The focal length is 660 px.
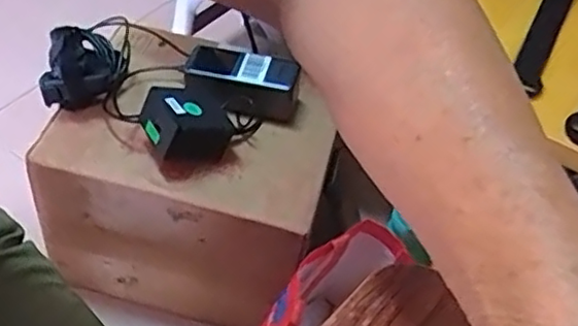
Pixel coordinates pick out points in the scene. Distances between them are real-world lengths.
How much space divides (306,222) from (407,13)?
479 millimetres

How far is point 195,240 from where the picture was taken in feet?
2.447

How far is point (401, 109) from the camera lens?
0.232 meters

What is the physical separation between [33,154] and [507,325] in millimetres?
635

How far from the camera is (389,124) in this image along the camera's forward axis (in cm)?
23.5

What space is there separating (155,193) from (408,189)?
1.653ft

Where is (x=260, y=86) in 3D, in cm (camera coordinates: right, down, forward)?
(-3.4, -9.1, 77.6)

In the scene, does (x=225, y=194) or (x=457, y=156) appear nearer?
(x=457, y=156)

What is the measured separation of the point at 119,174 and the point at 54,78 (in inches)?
5.24

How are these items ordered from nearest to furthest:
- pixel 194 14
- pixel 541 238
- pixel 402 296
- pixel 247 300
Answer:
pixel 541 238
pixel 402 296
pixel 247 300
pixel 194 14

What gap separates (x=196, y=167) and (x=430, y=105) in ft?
1.679

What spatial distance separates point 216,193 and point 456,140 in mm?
520

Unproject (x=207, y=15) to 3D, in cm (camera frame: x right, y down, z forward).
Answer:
(-12.6, -22.7, 100.7)

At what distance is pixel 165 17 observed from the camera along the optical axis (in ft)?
3.330

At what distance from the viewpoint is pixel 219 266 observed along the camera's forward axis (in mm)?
768

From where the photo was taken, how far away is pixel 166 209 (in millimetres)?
704

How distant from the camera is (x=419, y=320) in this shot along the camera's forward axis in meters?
0.280

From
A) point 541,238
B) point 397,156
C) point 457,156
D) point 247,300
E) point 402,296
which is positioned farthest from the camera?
point 247,300

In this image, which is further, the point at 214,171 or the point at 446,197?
the point at 214,171

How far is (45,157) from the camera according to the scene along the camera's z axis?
71.0 centimetres

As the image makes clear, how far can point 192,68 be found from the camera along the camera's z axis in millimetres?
819

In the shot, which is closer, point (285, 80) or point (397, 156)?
point (397, 156)

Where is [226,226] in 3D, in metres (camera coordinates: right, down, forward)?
(-0.068, 0.069, 0.708)
